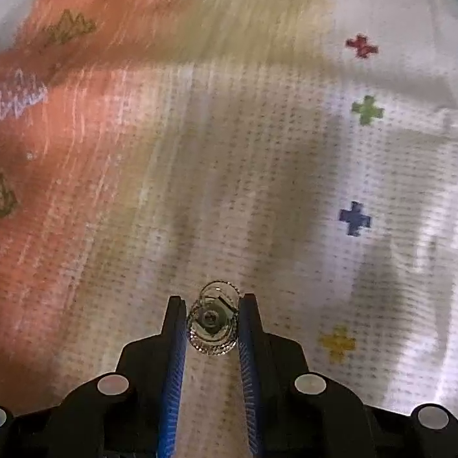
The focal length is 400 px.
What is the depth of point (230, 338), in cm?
11.6
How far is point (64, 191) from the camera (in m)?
0.19
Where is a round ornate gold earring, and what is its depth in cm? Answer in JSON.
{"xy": [212, 323], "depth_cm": 11.9}
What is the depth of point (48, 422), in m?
0.07
